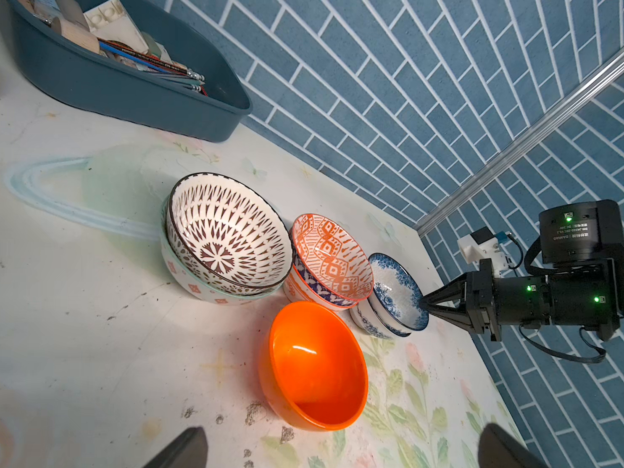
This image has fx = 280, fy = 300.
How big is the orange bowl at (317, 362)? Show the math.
True size ≈ 11.0 cm
Edges: (310, 301), (315, 431)
Apparent size = √((315 − 310)² + (431 − 301)²) = 130 px
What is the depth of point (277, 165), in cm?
50.4
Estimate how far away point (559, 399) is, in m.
0.61
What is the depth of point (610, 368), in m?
0.57
